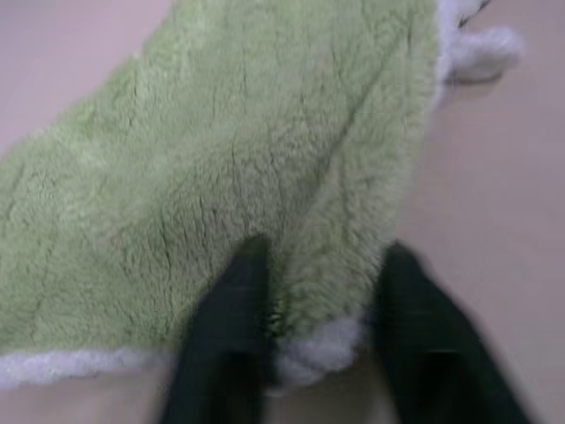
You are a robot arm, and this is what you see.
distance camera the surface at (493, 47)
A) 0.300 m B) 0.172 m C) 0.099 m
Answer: C
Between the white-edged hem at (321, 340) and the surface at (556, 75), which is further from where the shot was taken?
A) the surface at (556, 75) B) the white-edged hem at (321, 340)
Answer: A
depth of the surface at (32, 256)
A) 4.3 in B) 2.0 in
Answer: A
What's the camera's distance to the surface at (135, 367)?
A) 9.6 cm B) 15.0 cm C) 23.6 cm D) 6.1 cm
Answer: A
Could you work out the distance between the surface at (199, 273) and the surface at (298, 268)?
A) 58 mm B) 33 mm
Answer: B
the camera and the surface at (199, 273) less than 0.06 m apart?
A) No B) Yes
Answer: A
